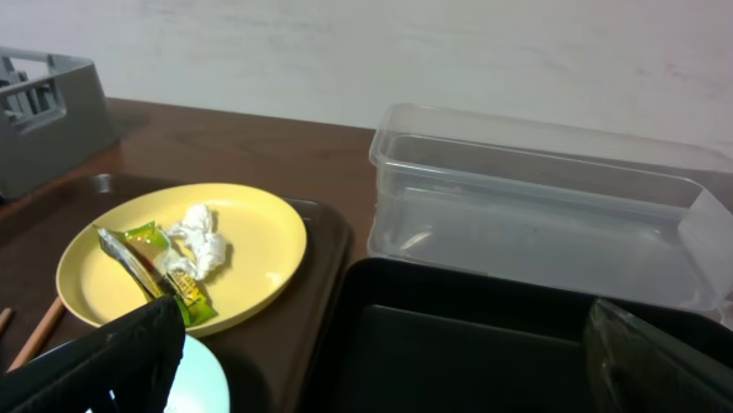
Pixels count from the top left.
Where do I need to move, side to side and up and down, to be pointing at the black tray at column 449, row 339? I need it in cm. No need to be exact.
5cm to the right / 15cm down.
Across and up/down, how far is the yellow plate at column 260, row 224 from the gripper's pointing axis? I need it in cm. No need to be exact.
11cm to the left / 12cm down.
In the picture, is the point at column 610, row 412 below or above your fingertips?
Below.
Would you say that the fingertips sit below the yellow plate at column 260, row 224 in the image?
Yes.
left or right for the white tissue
Left.
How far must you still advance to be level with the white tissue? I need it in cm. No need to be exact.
Around 21cm.
